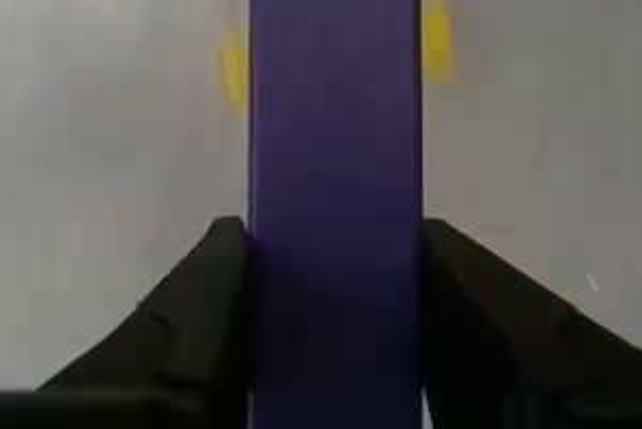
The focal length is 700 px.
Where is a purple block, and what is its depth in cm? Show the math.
Location: (332, 22)
Opposite edges: (257, 244), (419, 244)
Apparent span = 419 - 257 = 162 px
Actual span ≈ 2.1 cm
Distance from the camera = focal length * actual span / apparent span = 700 * 2.1 / 162 = 9.1 cm
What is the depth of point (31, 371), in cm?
22.0
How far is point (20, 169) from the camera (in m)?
0.21
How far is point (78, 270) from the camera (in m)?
0.22
